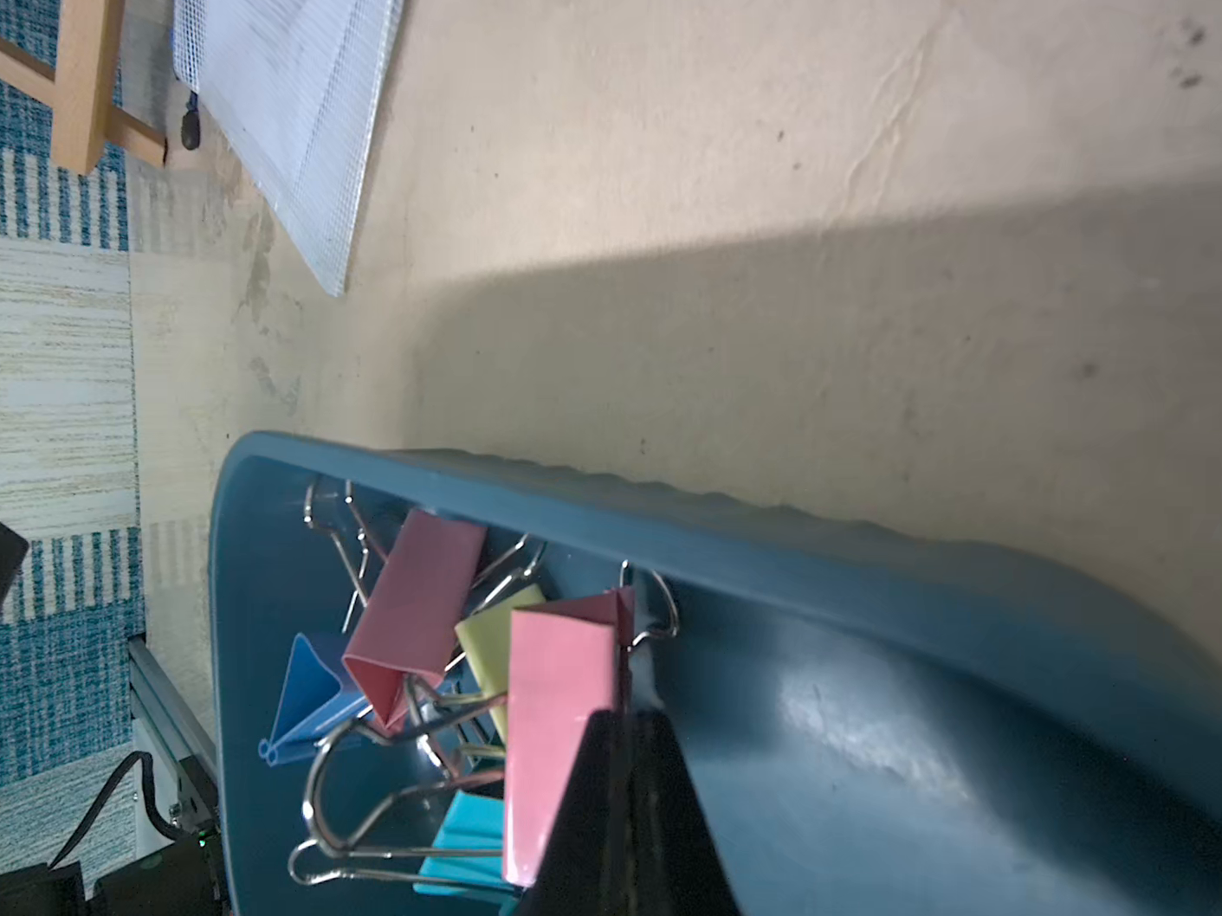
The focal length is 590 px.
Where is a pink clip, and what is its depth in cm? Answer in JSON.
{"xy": [404, 641], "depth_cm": 15.7}
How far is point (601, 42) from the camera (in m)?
0.153
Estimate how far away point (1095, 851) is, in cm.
9.2
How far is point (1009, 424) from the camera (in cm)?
9.9
